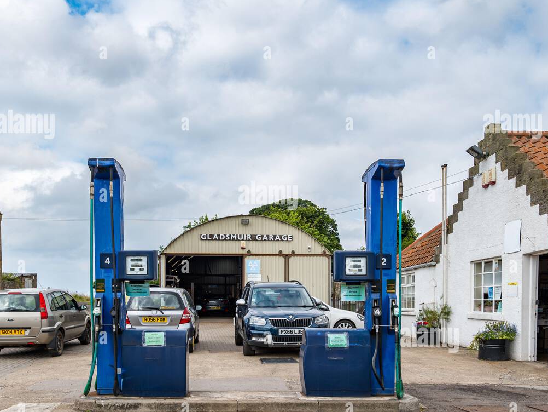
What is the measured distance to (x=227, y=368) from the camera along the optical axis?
38.8ft

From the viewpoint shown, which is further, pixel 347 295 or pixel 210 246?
pixel 210 246

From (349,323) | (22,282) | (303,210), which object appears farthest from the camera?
(303,210)

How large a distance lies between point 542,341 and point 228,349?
25.3 feet

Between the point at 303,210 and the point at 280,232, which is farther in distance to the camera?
the point at 303,210

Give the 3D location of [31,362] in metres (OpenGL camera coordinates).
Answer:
(-5.18, -3.35, -13.09)

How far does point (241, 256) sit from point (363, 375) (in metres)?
22.4

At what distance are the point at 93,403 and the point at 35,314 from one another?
6.83m

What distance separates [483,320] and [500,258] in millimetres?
1645

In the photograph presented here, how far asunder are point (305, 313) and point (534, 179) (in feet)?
18.8

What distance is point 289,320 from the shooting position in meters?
13.7

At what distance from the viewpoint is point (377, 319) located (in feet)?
27.4

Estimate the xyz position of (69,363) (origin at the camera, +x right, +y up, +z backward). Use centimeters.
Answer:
(-430, -331, -1287)

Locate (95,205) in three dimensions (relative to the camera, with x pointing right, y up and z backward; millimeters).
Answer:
(-2376, 10, -8199)

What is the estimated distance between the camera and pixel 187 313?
47.9 feet

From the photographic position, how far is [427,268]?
19318 millimetres

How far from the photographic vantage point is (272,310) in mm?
14319

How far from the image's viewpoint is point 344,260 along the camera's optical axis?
323 inches

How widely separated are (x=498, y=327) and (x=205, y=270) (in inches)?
1048

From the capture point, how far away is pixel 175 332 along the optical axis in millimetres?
8167

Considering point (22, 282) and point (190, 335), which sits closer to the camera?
point (190, 335)

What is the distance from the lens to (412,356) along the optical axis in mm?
14682

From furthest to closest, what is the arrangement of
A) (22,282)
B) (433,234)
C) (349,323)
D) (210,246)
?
(22,282) > (210,246) > (433,234) > (349,323)
